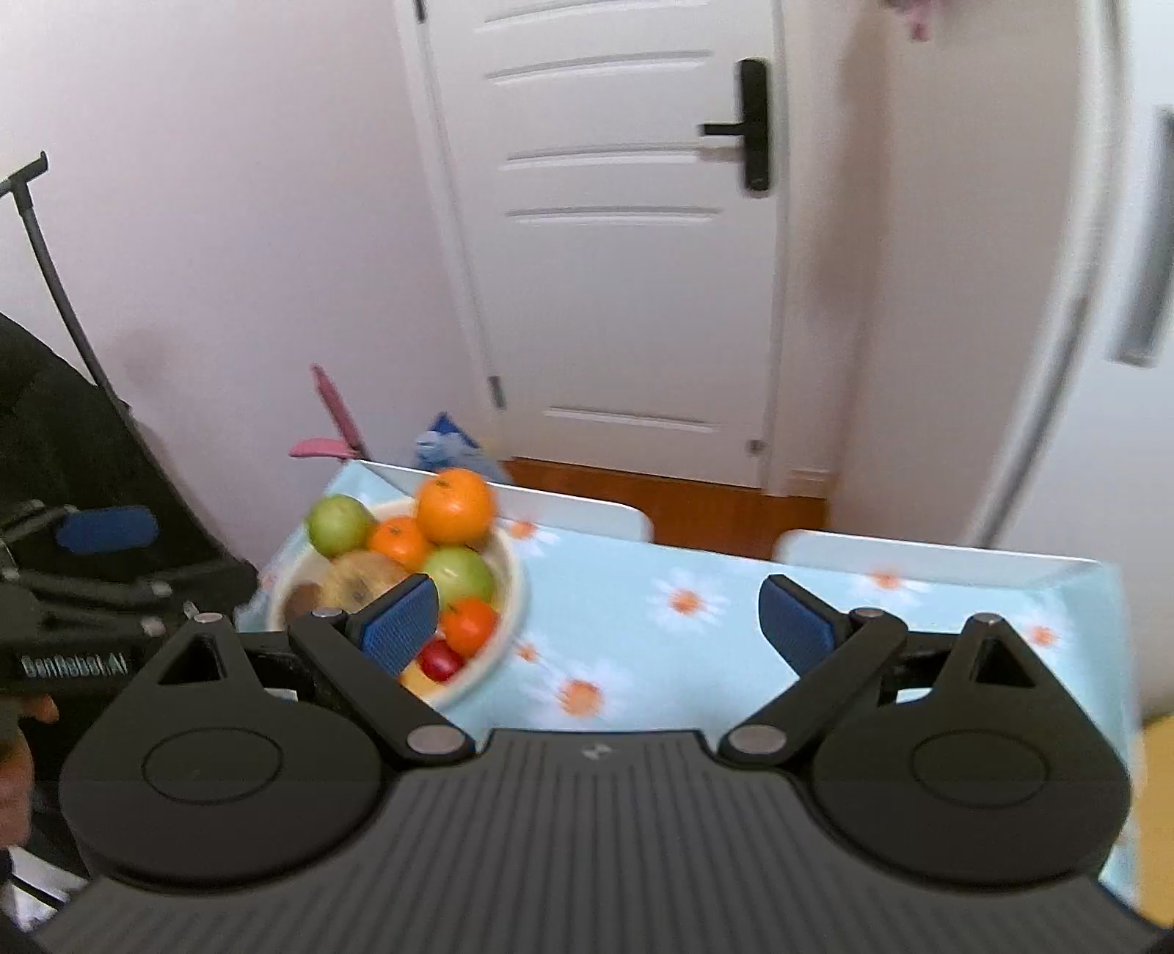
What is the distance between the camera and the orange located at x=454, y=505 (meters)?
0.369m.
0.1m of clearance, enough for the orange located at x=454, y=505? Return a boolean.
True
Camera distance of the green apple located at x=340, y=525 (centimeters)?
37.2cm.
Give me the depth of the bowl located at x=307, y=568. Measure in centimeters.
39.4cm.
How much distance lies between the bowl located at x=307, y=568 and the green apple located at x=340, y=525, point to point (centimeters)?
6.4cm.
